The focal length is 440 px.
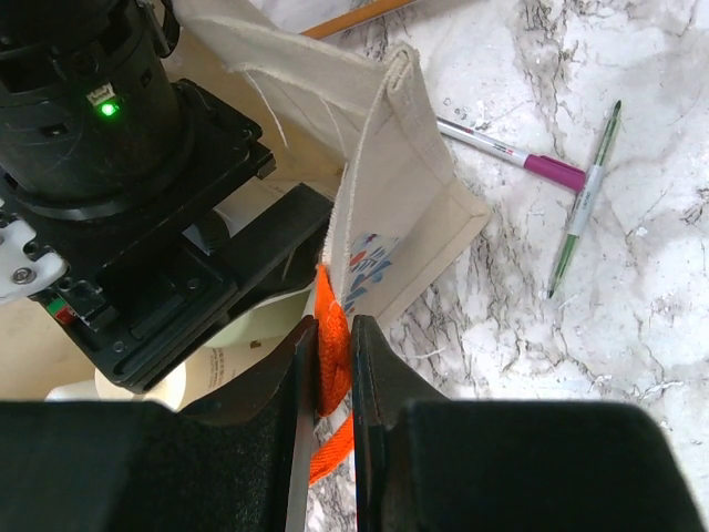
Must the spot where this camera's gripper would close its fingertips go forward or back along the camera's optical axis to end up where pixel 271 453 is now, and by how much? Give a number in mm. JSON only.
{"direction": "back", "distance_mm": 89}

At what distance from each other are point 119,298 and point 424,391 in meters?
0.113

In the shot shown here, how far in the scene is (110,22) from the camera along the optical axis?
0.109 m

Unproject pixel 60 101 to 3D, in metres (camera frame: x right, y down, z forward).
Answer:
(-0.074, -0.043, 0.107)

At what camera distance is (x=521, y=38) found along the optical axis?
1.044 ft

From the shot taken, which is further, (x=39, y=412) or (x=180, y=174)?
(x=180, y=174)

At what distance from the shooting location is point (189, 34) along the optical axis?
18.5 cm

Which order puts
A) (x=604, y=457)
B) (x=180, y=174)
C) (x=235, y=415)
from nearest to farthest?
(x=604, y=457) < (x=235, y=415) < (x=180, y=174)

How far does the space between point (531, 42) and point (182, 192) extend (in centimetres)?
28.8

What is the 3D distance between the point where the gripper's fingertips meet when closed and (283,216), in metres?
0.050

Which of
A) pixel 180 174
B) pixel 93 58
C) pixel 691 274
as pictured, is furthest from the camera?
pixel 691 274

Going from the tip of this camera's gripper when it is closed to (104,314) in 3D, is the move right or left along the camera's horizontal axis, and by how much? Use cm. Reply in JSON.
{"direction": "left", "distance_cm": 7.3}

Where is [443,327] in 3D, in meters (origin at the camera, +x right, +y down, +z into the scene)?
(0.066, 0.043, 0.340)

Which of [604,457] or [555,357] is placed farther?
[555,357]

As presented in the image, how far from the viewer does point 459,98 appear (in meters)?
0.337

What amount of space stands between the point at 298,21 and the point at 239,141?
0.307 meters

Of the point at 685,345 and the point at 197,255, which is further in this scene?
the point at 685,345

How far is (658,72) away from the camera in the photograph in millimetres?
282

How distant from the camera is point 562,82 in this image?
12.05 inches

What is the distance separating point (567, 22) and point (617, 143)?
0.095 m

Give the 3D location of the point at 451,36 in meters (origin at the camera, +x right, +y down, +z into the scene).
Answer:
(0.073, -0.186, 0.340)

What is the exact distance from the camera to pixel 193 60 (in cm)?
20.1

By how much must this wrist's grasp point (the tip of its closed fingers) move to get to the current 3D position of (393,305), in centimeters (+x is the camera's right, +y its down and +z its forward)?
(3.6, 0.9, 20.3)

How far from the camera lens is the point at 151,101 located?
0.127 meters

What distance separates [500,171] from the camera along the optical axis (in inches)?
12.73

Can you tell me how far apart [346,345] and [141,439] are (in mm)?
103
